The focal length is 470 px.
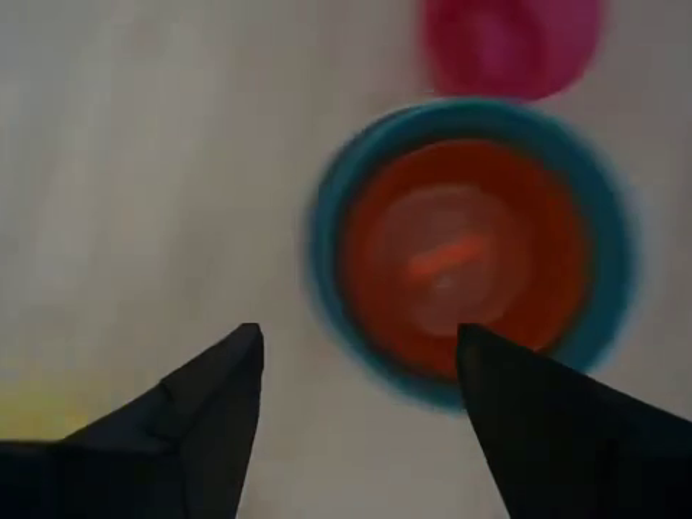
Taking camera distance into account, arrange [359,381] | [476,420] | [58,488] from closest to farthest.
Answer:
[58,488] → [476,420] → [359,381]

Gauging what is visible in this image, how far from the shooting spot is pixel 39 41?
0.32m

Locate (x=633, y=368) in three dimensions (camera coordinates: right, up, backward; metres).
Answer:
(0.203, -0.077, -0.337)

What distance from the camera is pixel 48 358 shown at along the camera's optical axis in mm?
308

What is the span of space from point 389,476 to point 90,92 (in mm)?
342

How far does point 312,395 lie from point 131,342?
13.0cm

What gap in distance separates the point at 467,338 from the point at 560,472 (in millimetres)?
36

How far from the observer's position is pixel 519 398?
8.1 cm

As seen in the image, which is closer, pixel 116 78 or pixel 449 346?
pixel 449 346

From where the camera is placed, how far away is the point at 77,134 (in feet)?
1.05

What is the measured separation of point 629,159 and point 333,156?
8.44 inches

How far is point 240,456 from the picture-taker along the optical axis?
0.278ft

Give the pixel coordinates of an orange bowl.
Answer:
(463, 260)

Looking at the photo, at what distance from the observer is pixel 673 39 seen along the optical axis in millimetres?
355

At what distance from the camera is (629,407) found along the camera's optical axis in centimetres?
6.9

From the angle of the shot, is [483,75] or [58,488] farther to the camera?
[483,75]

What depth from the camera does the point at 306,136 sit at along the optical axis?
0.33m

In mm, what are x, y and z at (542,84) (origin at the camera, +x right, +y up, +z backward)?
(142, 127, -344)
